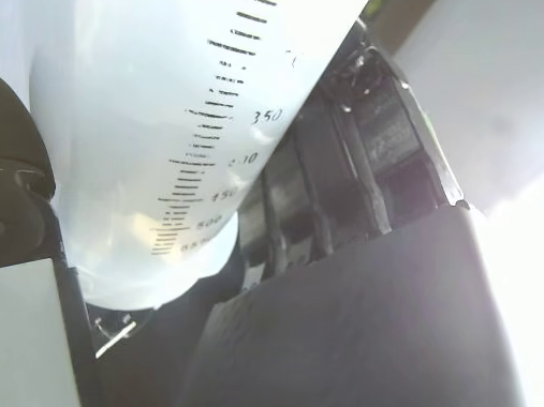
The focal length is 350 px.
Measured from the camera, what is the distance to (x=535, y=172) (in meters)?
0.41

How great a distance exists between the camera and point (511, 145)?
0.42 meters

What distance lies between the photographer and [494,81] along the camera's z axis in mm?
413

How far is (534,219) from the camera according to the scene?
43.6cm

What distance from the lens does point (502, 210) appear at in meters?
0.46

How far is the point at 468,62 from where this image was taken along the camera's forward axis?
426mm
